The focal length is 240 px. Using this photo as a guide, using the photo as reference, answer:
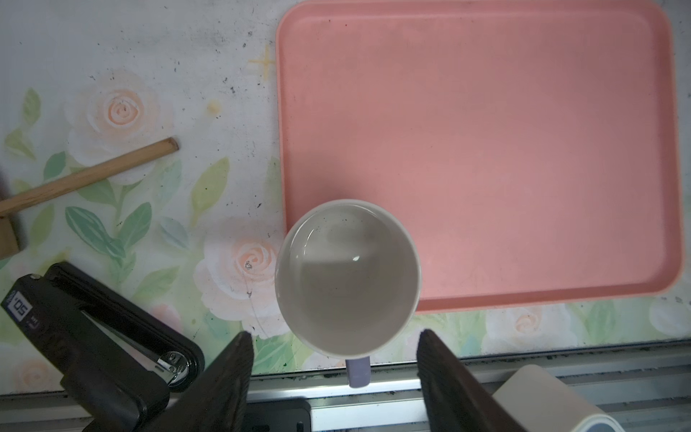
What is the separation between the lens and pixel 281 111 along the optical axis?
222mm

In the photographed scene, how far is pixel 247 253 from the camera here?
228 mm

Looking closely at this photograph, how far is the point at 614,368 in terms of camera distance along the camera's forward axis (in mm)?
243

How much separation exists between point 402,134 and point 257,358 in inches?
9.69

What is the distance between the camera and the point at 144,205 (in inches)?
8.84

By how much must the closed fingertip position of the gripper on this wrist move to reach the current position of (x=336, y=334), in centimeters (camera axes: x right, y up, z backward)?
(0.1, -2.6, -6.4)

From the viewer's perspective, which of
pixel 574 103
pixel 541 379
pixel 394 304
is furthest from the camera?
pixel 574 103

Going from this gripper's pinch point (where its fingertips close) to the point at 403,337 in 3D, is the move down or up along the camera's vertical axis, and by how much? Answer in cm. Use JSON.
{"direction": "down", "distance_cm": 6.6}

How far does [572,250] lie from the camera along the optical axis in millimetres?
239

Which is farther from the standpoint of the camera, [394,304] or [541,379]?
[541,379]

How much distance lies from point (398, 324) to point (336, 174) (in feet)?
0.434

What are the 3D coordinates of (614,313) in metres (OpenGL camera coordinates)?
(0.278, -0.099, -0.243)

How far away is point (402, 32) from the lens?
23.3 cm

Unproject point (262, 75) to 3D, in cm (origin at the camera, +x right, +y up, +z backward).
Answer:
(-7.0, 11.7, -23.0)

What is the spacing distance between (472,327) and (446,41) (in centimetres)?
26.1

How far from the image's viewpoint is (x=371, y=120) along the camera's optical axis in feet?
0.759

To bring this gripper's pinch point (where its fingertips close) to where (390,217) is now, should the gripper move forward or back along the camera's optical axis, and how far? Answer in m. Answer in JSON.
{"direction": "forward", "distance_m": 0.048}

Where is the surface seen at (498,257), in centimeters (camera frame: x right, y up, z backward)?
(15.8, -4.5, -23.6)

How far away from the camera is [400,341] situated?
23.4 centimetres

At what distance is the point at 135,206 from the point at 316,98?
19.1 centimetres

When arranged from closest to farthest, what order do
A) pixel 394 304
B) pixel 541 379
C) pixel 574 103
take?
pixel 394 304 → pixel 541 379 → pixel 574 103

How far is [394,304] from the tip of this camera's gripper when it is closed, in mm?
78

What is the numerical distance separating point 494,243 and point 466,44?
7.20 inches

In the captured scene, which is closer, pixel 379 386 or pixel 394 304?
pixel 394 304

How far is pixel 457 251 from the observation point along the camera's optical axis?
0.234 meters

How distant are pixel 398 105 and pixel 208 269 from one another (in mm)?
230

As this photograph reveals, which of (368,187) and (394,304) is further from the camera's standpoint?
(368,187)
